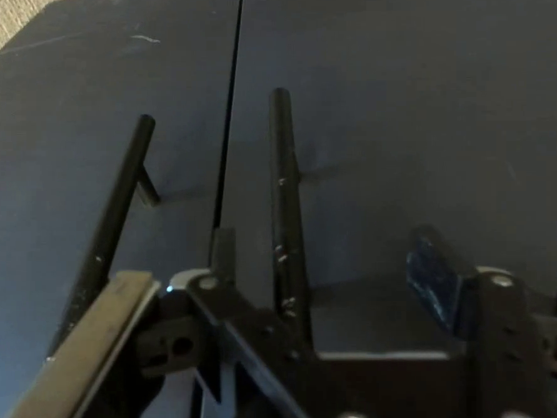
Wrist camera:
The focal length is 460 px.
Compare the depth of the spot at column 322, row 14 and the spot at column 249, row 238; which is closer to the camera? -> the spot at column 249, row 238
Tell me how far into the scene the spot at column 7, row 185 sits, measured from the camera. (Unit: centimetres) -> 31.0 cm
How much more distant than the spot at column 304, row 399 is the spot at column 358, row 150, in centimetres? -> 18.6 cm
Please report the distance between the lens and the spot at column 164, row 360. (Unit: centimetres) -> 11.4 cm
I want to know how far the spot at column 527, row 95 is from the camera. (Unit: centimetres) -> 26.8 cm
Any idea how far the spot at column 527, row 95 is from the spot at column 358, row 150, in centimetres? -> 10.0 cm
